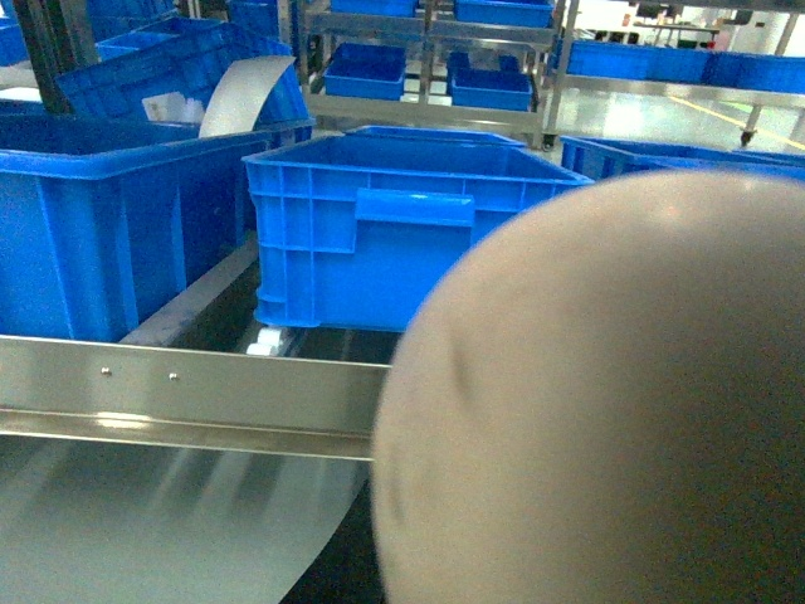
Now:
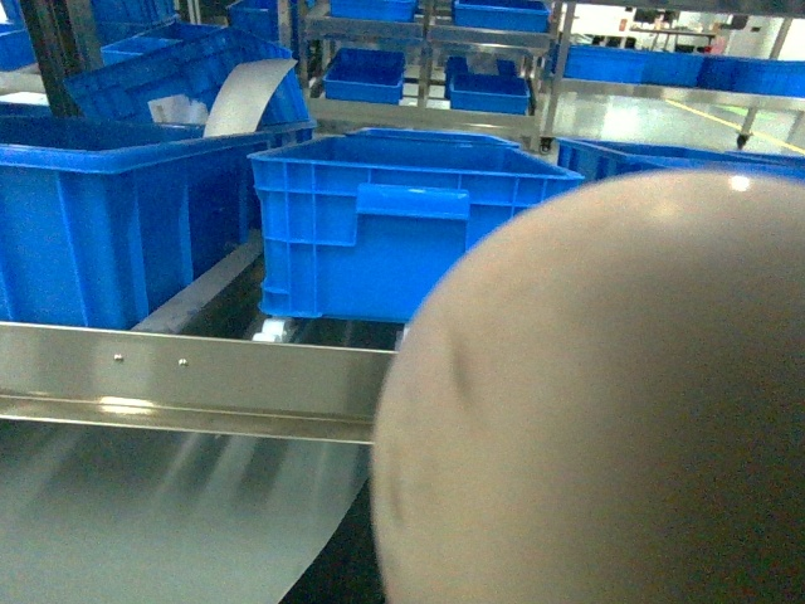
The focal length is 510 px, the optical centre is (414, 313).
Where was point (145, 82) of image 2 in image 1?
[139, 79]
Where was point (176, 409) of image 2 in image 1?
[168, 423]
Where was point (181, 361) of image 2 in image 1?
[172, 375]
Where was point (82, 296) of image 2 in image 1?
[67, 305]
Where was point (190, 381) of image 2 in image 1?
[181, 395]
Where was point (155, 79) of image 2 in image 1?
[150, 76]
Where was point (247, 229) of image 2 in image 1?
[243, 233]
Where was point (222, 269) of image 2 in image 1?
[216, 275]
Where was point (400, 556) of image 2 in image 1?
on the gripper
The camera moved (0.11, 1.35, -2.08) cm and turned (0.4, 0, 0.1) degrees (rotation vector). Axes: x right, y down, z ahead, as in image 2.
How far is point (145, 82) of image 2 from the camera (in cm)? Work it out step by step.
Match in image 1: (139, 79)
Lens distortion: small
Without the rotation = (139, 79) rotated by (-0.4, 0, -0.1) degrees = (139, 84)
Shift in x = 139 - 145 = -6 px, too small to triangulate
Depth ≈ 90.6 cm
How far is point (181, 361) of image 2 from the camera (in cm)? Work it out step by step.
Match in image 1: (172, 375)
Lens distortion: small
Without the rotation = (172, 375) rotated by (-0.4, 0, -0.1) degrees = (172, 379)
Shift in y = 379 - 361 = 18 px
Pixels from centre = 379 - 313 = 66 px
Depth = (focal length × move down - pixels from centre × move ahead) / shift = (510 × 1.35 - 66 × (-2.08)) / 18 = (688.5 - (-137.28)) / 18 = 825.78 / 18 = 45.9 cm
